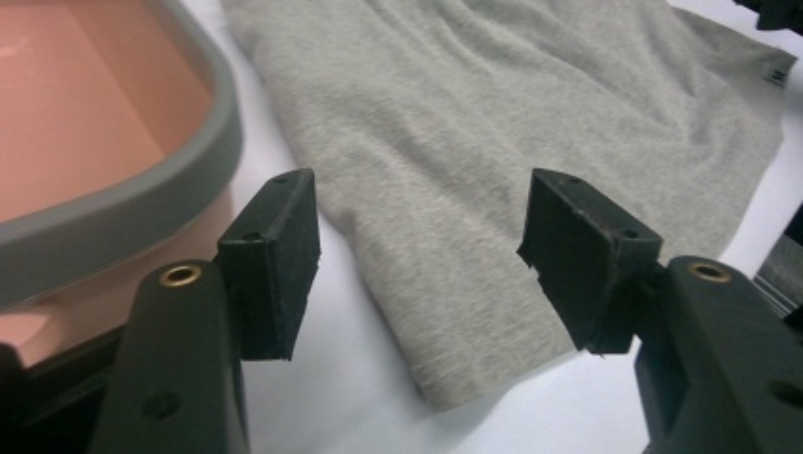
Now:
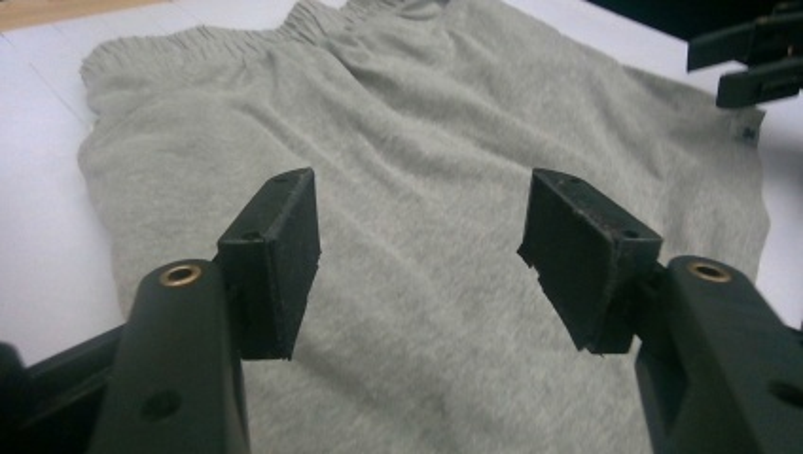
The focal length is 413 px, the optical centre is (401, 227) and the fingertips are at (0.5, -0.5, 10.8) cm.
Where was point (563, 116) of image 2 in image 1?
[612, 34]
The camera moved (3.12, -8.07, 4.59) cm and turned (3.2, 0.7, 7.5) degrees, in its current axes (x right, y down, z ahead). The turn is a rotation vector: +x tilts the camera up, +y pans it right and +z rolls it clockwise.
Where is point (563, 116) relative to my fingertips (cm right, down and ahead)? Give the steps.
Match in image 1: (612, 34)
Lens distortion: small
Without the rotation = (612, 34) rotated by (-3.2, -0.7, -7.5) degrees = (576, 38)
Parallax in y = 38 - 116 = -78 px
Pixels from centre = 38 - 227 = -189 px
Depth = (focal length × move down - pixels from centre × move ahead) / parallax = (413 × (-8.07) - (-189) × 4.59) / (-78) = (-3332.91 - (-867.51)) / (-78) = -2465.4 / (-78) = 31.6 cm
Right of the camera = (x - centre x) × depth / focal length = (563 - 401) × 31.6 / 413 = 12.4 cm
Down from the camera = (y - centre y) × depth / focal length = (116 - 227) × 31.6 / 413 = -8.5 cm
From the fingertips = (right, down, depth) - fingertips = (12.4, -8.5, 31.6) - (0.5, -0.5, 10.8) = (11.9, -8.0, 20.8) cm
Would the fingertips close on that exact spot? no
